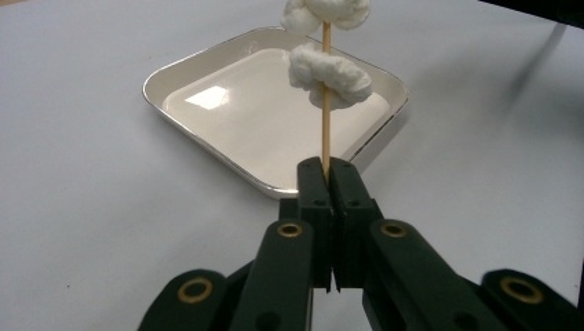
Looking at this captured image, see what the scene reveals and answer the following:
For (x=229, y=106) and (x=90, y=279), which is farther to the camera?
(x=229, y=106)

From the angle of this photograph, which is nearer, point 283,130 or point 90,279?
point 90,279

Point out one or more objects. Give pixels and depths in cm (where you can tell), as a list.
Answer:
- thin wooden skewer [325, 130]
- shallow white tray [234, 124]: 20.8 cm

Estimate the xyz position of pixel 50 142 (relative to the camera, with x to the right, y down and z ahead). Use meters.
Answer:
(-0.151, -0.014, 0.185)

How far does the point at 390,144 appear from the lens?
21.0 cm

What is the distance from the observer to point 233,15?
1.081 ft

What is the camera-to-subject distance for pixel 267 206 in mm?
167

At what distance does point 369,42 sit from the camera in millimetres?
315

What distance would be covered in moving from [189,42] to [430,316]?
299mm

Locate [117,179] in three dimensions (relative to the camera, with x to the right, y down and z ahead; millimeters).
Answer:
(-100, 8, 170)

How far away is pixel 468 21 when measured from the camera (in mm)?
375

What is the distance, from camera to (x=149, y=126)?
202 mm

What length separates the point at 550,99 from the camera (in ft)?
0.87

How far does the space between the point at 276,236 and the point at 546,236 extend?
0.588ft

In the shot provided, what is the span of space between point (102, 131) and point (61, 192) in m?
0.05

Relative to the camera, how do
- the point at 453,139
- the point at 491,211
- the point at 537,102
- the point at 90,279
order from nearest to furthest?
the point at 90,279, the point at 491,211, the point at 453,139, the point at 537,102

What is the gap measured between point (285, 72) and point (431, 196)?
0.15 meters

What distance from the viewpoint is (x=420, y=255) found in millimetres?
61
